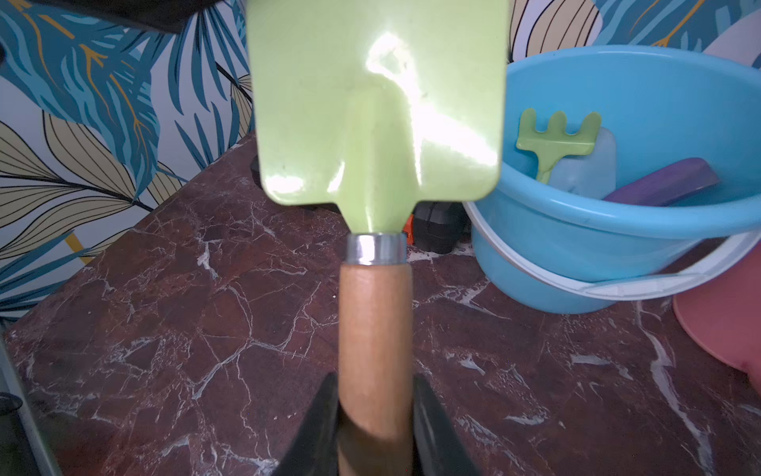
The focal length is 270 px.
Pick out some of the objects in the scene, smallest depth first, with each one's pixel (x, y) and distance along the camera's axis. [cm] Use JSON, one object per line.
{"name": "blue bucket", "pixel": [547, 248], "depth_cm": 21.0}
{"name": "purple plastic toy", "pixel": [670, 184], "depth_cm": 22.5}
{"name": "black plastic object", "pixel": [437, 227], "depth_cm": 31.8}

